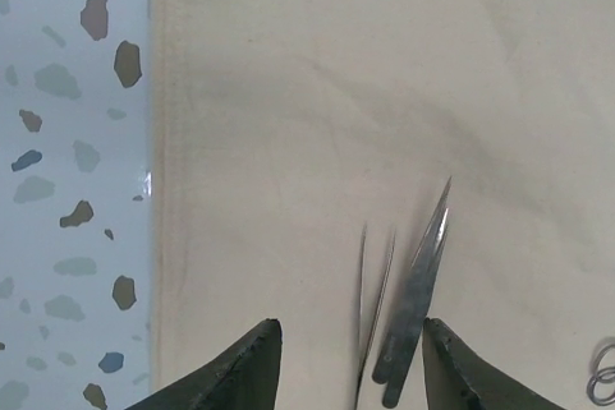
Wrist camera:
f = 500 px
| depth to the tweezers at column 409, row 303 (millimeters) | 288 |
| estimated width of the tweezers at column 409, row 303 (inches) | 0.7 |
